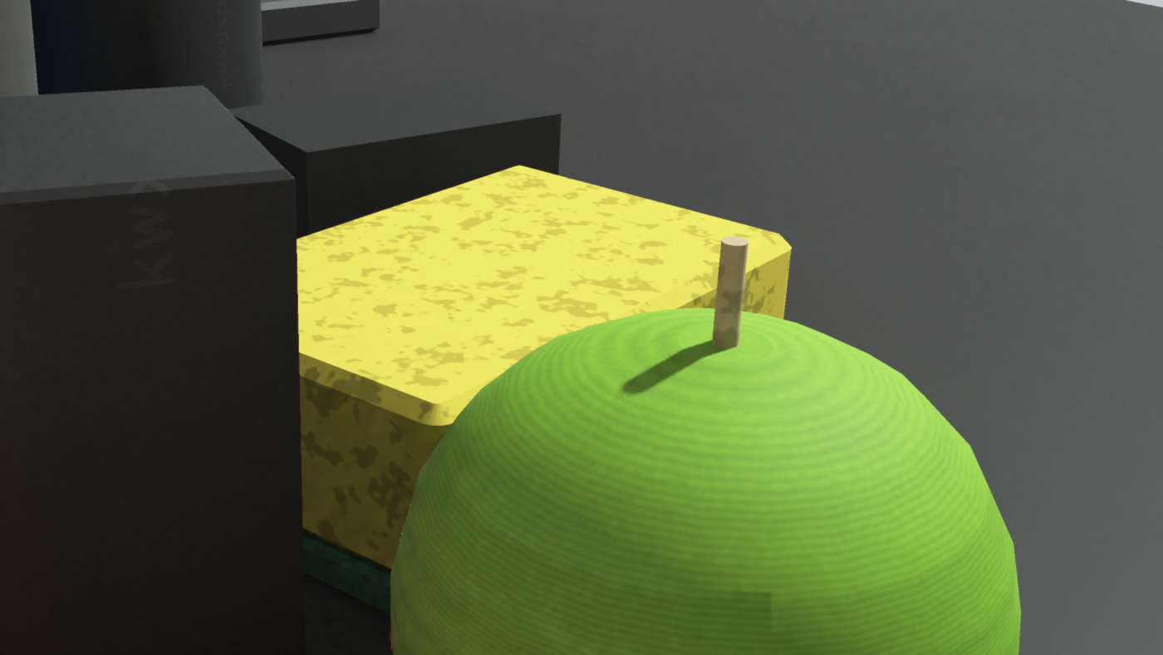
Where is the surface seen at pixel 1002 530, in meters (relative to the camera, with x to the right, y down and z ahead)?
(0.040, 0.019, 0.145)

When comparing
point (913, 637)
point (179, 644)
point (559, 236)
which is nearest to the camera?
point (913, 637)

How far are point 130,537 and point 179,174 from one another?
35 millimetres

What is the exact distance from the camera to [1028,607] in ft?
0.69

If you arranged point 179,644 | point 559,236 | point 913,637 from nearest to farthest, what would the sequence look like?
point 913,637 < point 179,644 < point 559,236

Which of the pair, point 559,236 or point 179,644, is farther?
point 559,236

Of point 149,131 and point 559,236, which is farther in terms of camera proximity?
point 559,236

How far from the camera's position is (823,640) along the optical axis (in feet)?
0.41

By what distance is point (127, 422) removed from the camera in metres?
0.14

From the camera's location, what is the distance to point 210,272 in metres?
0.14

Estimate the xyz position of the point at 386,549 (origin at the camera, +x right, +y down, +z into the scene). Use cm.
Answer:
(-2.5, 2.8, 19.7)

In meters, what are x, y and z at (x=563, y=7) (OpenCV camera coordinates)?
(-0.007, -0.122, 0.587)

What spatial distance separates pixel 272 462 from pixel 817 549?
0.177ft

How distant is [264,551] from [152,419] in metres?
0.02

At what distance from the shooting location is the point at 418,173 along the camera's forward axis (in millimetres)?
299

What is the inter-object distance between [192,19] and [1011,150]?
0.23 m

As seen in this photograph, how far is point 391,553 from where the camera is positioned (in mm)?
196

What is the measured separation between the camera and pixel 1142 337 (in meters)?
0.31

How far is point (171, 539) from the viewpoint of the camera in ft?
0.48

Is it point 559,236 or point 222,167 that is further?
point 559,236

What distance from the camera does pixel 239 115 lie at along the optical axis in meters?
0.30
